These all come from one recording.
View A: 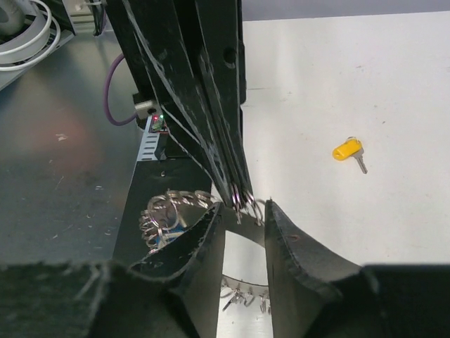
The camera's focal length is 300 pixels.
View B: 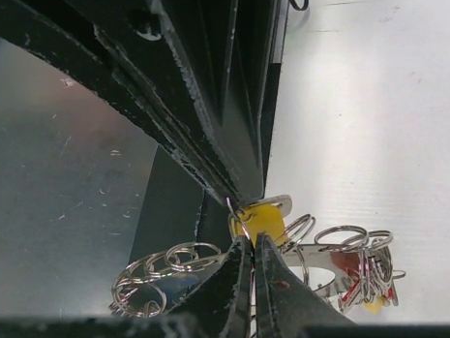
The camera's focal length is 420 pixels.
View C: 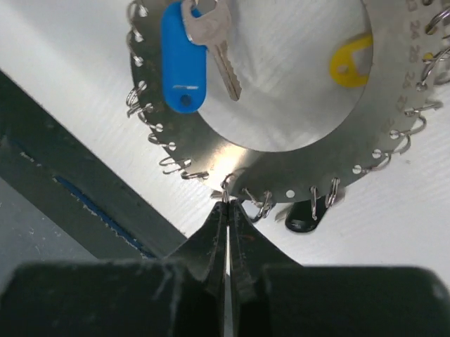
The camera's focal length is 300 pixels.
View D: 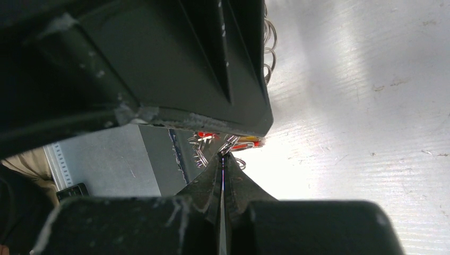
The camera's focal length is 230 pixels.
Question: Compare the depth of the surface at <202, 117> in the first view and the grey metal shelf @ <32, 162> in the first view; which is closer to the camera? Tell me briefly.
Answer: The surface at <202, 117> in the first view is nearer.

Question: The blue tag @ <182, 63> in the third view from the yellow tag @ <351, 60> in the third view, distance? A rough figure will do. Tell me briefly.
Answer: Straight line: 0.08 meters.

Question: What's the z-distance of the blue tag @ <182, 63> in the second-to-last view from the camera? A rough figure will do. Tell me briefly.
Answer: 0.13 meters from the camera.

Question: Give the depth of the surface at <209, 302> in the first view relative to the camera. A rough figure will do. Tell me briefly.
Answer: It's roughly 0.10 meters from the lens.

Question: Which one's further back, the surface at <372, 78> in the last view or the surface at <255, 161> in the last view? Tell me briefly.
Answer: I think the surface at <255, 161> in the last view.

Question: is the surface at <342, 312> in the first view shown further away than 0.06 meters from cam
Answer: no

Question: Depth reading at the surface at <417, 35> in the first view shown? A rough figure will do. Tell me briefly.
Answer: I'd say 0.57 meters.

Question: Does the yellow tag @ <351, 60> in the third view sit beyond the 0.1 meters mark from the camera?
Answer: yes

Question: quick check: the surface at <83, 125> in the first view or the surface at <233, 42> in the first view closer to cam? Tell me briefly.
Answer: Looks like the surface at <233, 42> in the first view.

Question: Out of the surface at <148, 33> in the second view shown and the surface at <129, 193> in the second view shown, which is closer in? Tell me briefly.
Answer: Closer: the surface at <148, 33> in the second view shown

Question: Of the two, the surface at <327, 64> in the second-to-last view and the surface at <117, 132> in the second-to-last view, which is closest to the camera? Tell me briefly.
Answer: The surface at <327, 64> in the second-to-last view, I think.

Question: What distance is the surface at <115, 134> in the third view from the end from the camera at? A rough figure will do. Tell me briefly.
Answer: 0.49 meters from the camera.

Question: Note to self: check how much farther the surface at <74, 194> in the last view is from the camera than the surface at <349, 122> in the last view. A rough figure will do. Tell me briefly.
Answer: I'd say 0.33 meters.

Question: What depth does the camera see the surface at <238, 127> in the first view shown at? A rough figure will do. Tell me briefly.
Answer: 0.17 meters, roughly.

